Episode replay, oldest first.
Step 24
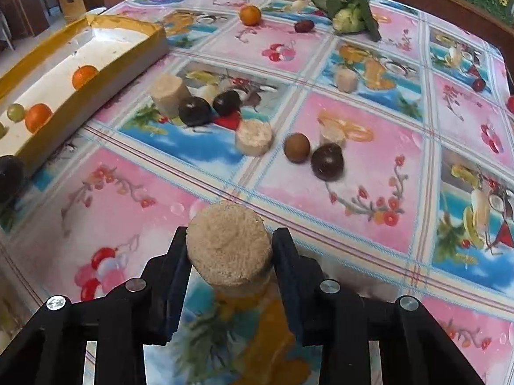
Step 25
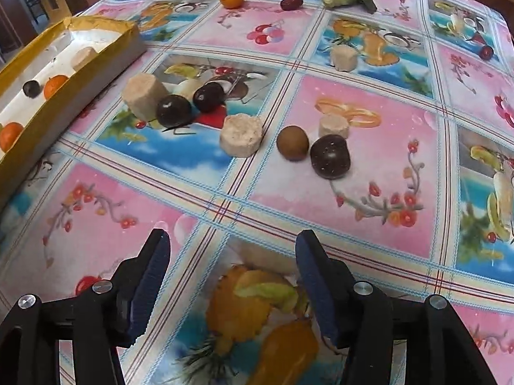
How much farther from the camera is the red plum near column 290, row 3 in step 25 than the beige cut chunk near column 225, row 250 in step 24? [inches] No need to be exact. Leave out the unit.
7
